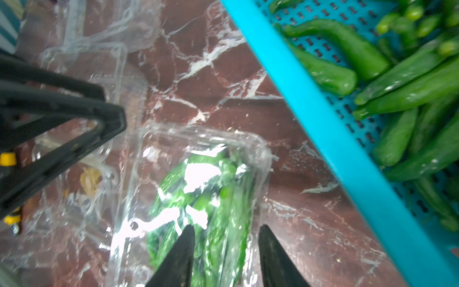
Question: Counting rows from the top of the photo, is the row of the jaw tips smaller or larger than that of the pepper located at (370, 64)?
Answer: The row number is larger for the jaw tips.

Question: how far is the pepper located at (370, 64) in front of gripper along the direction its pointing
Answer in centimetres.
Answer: Around 8.2 centimetres to go.

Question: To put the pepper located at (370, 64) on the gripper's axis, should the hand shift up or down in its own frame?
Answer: Shift up.

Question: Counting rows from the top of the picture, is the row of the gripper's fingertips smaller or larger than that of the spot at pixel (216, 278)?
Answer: The row number is smaller for the gripper's fingertips.

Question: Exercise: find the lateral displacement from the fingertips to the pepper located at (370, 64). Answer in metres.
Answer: From here, 0.117 metres right.

